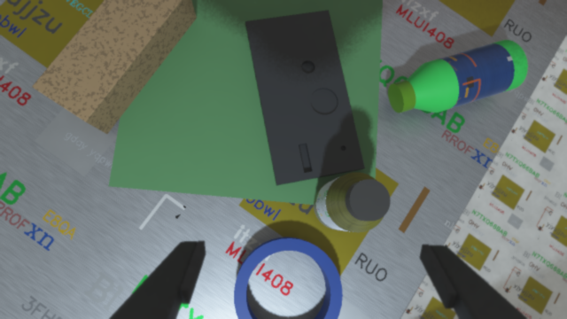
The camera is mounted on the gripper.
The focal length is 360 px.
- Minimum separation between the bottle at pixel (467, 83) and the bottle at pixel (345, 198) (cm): 8
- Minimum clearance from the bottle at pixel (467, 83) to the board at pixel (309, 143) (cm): 4
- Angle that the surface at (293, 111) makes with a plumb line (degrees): 90
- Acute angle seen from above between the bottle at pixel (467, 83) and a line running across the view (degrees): 18
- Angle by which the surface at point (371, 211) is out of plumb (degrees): 90
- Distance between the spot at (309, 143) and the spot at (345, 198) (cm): 10
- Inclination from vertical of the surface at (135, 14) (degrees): 90
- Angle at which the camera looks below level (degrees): 80
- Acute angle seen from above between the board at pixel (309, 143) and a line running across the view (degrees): 79
